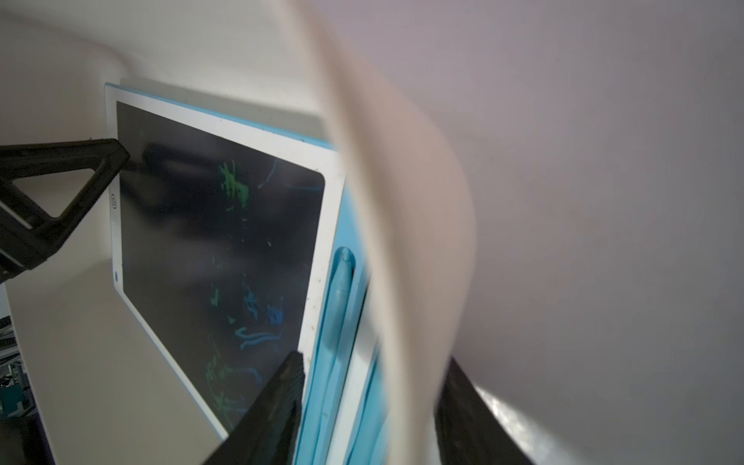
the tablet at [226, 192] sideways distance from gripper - 6.8 centimeters left
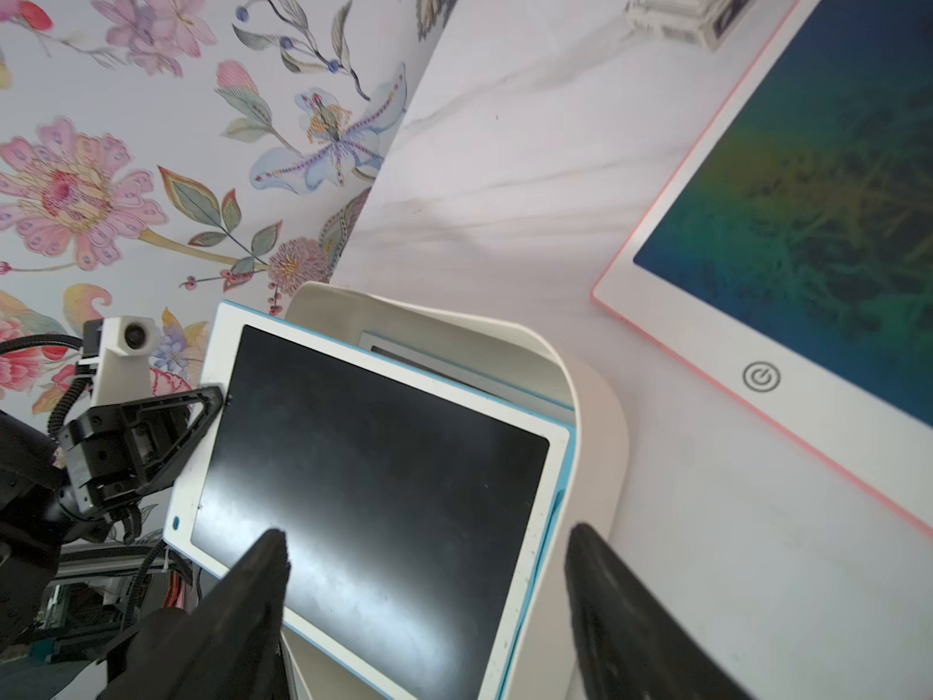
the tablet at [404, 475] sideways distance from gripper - 1.1 centimeters left
